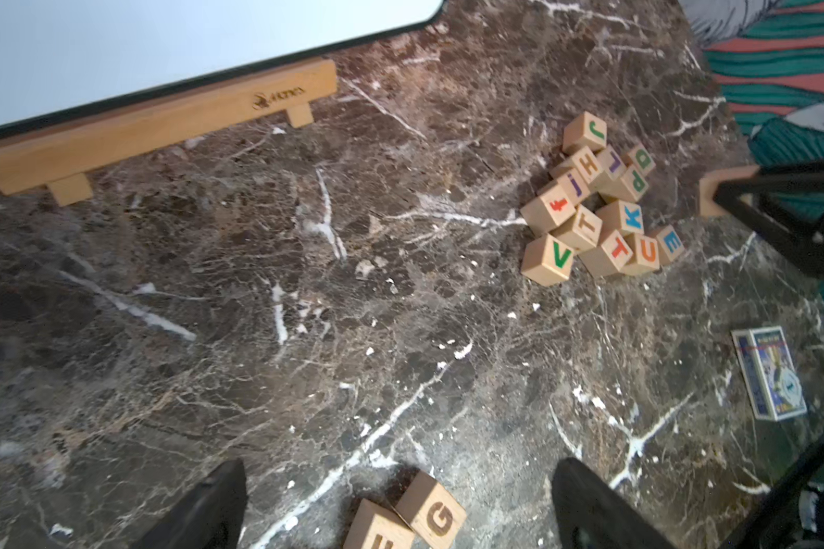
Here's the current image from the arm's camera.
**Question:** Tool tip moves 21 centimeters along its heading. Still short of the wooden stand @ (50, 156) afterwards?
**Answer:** No

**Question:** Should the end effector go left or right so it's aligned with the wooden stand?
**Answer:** Left

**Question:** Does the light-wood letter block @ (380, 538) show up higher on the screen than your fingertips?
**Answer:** No

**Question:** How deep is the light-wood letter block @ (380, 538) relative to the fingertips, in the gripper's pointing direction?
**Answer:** 5.7 centimeters

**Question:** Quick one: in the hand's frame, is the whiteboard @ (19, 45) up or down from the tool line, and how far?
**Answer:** Up: 10.4 centimeters

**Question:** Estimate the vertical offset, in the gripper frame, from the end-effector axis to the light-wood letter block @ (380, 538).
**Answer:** Down: 13.6 centimeters

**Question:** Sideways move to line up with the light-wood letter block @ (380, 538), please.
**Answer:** Left: 0.8 centimeters

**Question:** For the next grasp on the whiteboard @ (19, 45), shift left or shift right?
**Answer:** Left

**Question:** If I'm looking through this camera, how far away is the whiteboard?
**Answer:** 15.8 centimeters

